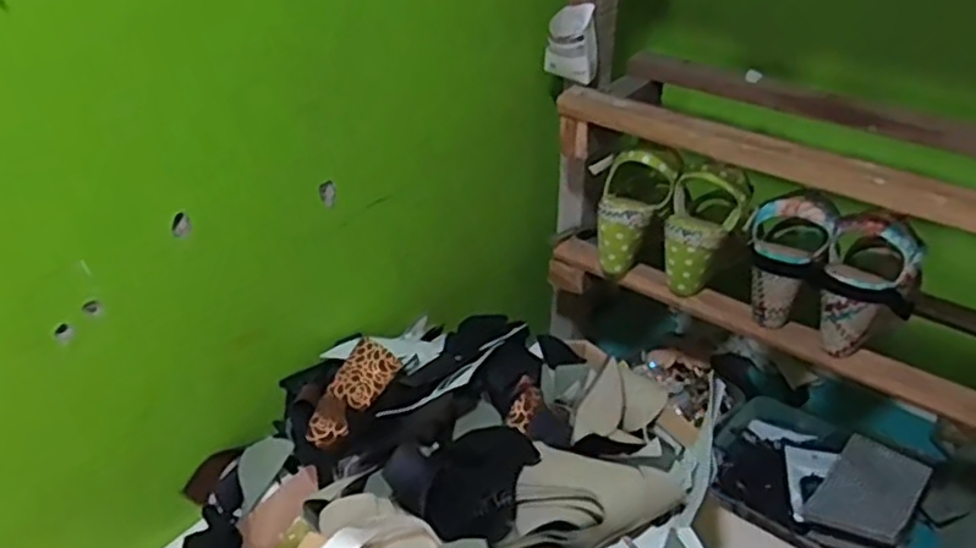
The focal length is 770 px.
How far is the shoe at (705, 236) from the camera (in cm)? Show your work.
Edge pixels: (727, 179), (671, 292)
Actual size across the line of sight ~ 13.9 cm
Size in the image = sqrt((727 - 671)**2 + (292 - 179)**2) = 126 px
Distance from the camera = focal length * actual size / size in the image = 770 * 13.9 / 126 = 84.9 cm
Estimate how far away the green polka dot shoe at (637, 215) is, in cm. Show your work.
Edge pixels: (653, 149), (607, 278)
Actual size across the line of sight ~ 15.5 cm
Size in the image = sqrt((653 - 607)**2 + (278 - 149)**2) = 137 px
Distance from the camera = focal length * actual size / size in the image = 770 * 15.5 / 137 = 87.1 cm
